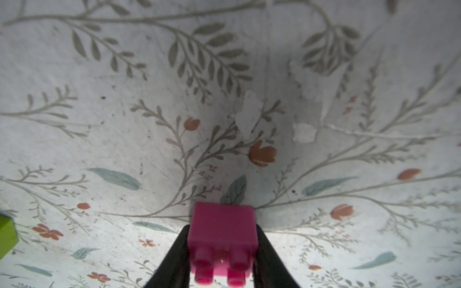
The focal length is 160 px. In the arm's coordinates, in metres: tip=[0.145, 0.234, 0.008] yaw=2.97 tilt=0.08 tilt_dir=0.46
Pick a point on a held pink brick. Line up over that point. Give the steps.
Held pink brick: pixel (222, 225)
Where the gripper would land: (224, 233)
Gap right in the image ≈ 0.000 m
Gap up in the image ≈ 0.019 m
Image right, in the arm's axes = (cos(yaw), sin(yaw)) = (cos(2.97), sin(2.97)) = (-0.985, 0.171)
Image up, in the arm's axes = (-sin(yaw), cos(yaw)) = (-0.171, -0.985)
Move = gap right × image right + gap up × image up = 0.000 × (-0.985, 0.171) + 0.019 × (-0.171, -0.985) = (-0.003, -0.019) m
New position = tip + move = (0.145, 0.234) + (-0.003, -0.019) = (0.142, 0.215) m
Distance to move = √((-0.003)² + (-0.019)²) = 0.019 m
Already lined up (within 0.02 m)? 0.019 < 0.02, so yes
